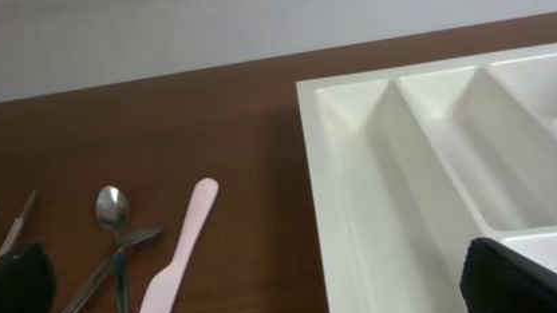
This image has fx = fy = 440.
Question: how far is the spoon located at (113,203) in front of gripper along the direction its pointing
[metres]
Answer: About 0.225 metres along the axis.

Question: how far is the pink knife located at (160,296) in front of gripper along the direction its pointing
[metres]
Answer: About 0.143 metres along the axis.

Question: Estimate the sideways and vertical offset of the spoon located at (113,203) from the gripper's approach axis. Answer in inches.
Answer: You'd move 5.0 inches to the left and 6.4 inches down.

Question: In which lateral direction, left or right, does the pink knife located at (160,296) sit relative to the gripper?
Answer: left

